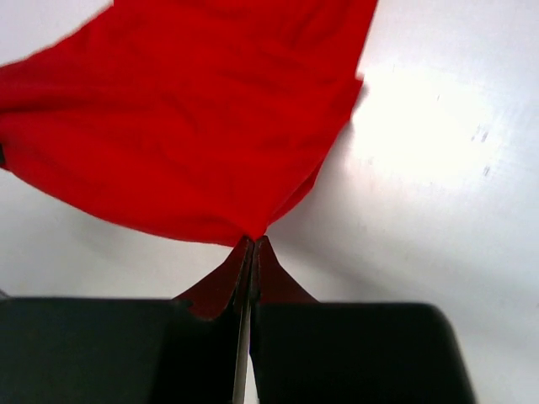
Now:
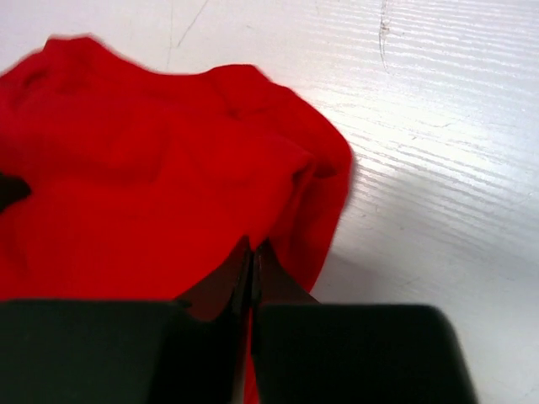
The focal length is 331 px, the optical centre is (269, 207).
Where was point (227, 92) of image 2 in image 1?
out of view
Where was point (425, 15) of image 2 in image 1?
out of view
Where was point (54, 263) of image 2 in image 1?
out of view
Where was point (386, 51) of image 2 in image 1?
out of view
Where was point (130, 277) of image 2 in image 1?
out of view
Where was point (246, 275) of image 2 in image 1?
on the gripper
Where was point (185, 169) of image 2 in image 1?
out of view
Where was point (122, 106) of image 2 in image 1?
out of view
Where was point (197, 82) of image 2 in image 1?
out of view
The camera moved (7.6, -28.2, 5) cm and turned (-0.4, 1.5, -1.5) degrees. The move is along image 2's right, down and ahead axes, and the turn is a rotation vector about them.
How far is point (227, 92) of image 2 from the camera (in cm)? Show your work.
In image 1: out of view, so can't triangulate
Depth ≈ 18.5 cm
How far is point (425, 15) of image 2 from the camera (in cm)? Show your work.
In image 1: out of view, so can't triangulate
Depth ≈ 15.2 cm
